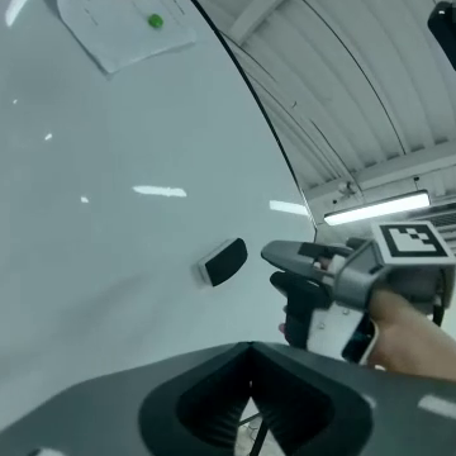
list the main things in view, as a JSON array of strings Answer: ["whiteboard", "whiteboard eraser", "sheet of paper", "green magnet", "handheld gripper", "fiducial marker", "hand", "ceiling light", "gripper fingers"]
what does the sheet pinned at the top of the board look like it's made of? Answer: Paper
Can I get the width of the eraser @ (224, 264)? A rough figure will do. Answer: 6 centimetres
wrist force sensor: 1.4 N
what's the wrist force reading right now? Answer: The wrist force sensor reads 1.4 N.
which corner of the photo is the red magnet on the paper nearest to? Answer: The round magnet on the paper is green, not red, and it's nearest the top left corner.
